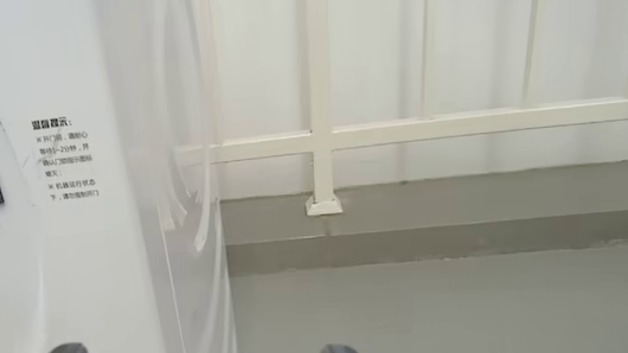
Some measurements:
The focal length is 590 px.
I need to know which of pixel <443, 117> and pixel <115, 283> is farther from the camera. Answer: pixel <443, 117>
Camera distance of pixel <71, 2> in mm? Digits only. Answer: 262
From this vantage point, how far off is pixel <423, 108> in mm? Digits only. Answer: 1091
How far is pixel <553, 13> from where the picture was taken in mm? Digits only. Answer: 1097
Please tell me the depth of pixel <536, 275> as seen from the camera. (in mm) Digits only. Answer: 1016
